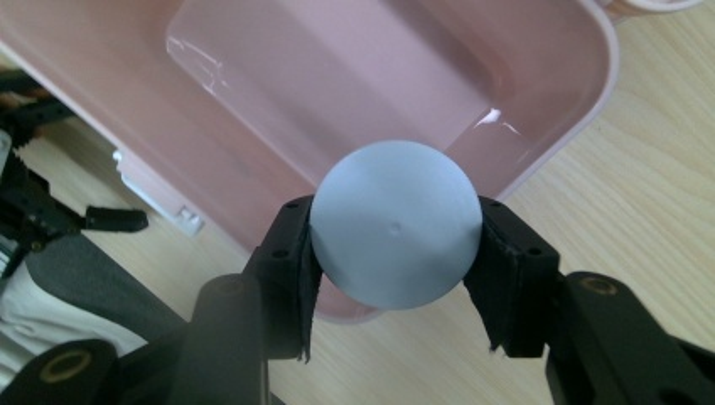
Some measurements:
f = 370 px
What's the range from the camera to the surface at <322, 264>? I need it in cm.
8.8 cm

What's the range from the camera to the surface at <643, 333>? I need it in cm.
5.5 cm

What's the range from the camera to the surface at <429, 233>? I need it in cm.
8.3 cm

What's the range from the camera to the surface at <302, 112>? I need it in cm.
26.6 cm

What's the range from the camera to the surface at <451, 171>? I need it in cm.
8.5 cm

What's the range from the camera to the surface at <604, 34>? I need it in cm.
12.5 cm

